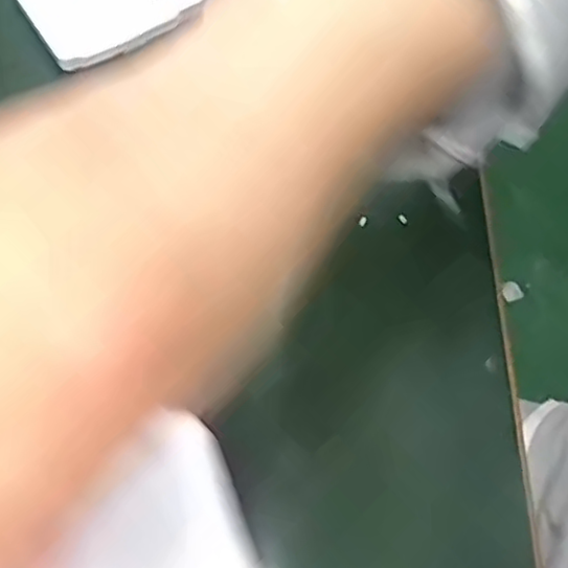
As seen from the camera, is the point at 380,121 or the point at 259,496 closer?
the point at 380,121

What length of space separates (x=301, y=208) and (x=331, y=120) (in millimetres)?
24

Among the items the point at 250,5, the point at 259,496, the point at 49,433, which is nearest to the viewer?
the point at 49,433

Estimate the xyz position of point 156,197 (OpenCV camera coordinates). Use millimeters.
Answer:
(-32, -22, 169)

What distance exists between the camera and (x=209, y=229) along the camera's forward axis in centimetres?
17.5

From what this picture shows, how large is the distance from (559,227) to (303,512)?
1.06m

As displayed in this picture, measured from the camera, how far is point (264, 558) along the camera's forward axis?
0.880ft

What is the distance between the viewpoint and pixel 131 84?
6.59 inches

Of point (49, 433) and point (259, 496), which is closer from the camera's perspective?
point (49, 433)

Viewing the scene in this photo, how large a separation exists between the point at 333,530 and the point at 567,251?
1.05 metres

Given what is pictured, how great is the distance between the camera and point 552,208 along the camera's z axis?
1211mm

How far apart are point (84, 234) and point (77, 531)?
68 millimetres

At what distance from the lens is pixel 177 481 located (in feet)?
0.61

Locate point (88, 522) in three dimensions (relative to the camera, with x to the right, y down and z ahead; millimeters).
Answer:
(-45, 55, 156)

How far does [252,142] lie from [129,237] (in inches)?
1.59

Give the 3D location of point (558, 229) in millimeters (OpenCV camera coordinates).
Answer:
(475, -95, 1210)

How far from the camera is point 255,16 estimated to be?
0.556 ft

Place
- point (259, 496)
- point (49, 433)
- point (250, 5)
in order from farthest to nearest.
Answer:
point (259, 496)
point (250, 5)
point (49, 433)

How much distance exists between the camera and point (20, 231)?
0.15m

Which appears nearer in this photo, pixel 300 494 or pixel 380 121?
pixel 380 121

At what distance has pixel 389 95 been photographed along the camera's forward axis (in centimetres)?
18.4

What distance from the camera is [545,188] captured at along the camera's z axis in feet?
3.97

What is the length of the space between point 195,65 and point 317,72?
3.1cm
